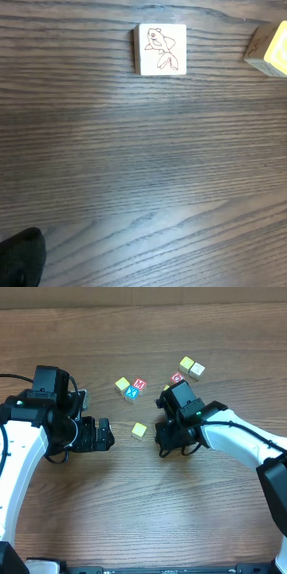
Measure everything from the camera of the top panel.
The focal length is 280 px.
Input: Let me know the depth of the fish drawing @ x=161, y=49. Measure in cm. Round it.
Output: 17 cm
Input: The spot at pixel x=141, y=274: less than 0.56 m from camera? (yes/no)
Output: yes
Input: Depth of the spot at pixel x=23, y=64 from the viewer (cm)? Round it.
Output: 19 cm
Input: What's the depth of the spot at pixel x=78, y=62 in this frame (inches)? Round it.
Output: 8 in
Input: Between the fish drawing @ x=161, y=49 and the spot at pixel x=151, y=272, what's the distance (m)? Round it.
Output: 0.19 m
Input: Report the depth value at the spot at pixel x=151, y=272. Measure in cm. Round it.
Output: 25 cm
